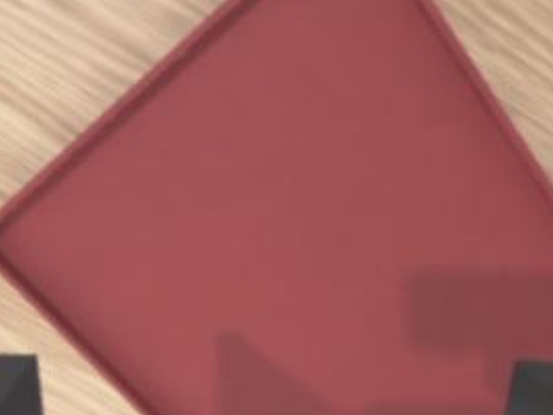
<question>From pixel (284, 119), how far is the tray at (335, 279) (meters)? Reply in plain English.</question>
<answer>The Euclidean distance from pixel (284, 119) to the tray at (335, 279) measures 0.065 meters.</answer>
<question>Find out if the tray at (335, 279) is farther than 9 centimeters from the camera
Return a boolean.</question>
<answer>True</answer>
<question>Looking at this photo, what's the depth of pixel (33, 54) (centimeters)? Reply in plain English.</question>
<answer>Pixel (33, 54) is at a depth of 18.5 centimeters.</answer>
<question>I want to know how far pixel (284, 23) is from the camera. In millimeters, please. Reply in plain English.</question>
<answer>Looking through the camera, pixel (284, 23) is about 188 millimeters away.</answer>
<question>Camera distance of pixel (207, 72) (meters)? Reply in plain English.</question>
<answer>The distance between the lens and pixel (207, 72) is 0.189 meters.</answer>
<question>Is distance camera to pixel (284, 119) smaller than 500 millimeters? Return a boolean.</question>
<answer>True</answer>
